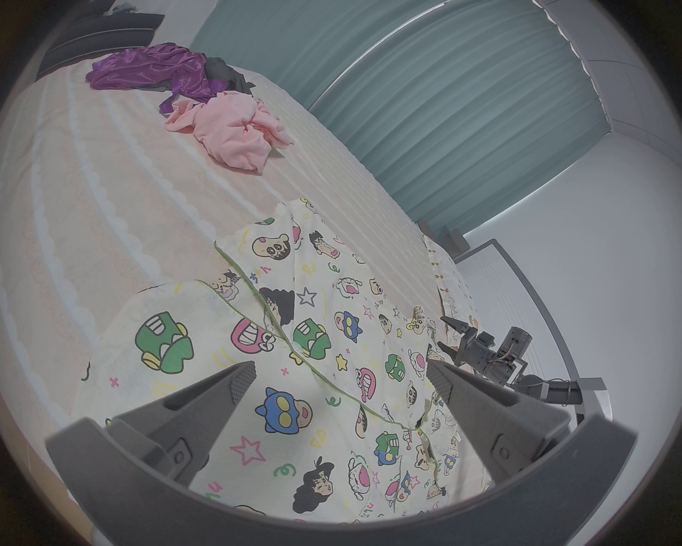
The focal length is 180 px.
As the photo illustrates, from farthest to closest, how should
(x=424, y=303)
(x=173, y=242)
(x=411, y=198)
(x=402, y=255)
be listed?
(x=411, y=198) > (x=402, y=255) > (x=424, y=303) > (x=173, y=242)

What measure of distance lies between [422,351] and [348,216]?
14.89 inches

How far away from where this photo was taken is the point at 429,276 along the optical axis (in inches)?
30.86

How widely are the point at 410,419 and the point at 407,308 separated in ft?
0.863

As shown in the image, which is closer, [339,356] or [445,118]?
[339,356]

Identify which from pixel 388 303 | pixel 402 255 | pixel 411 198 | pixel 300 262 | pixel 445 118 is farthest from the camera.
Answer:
pixel 411 198

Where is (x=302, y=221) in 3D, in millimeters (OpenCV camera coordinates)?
(-63, -84, 294)

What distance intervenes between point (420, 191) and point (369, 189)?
799mm

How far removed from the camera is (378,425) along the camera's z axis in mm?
207

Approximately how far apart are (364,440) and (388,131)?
159.6 cm

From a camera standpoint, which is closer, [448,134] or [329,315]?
[329,315]

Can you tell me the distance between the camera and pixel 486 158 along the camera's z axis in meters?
1.045

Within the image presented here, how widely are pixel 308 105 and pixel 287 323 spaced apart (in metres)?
1.559

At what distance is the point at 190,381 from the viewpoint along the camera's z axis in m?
0.106

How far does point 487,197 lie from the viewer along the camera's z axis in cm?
123.5

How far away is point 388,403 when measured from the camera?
239mm

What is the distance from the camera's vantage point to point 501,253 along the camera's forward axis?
103.4cm

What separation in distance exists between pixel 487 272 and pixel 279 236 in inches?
52.30

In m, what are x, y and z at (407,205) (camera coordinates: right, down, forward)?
(0.576, -0.576, 1.472)

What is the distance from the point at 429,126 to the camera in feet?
3.388

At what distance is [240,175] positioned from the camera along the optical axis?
0.856 ft

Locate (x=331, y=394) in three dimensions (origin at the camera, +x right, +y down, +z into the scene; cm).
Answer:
(-0.9, 13.9, 18.8)

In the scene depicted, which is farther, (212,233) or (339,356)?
(339,356)
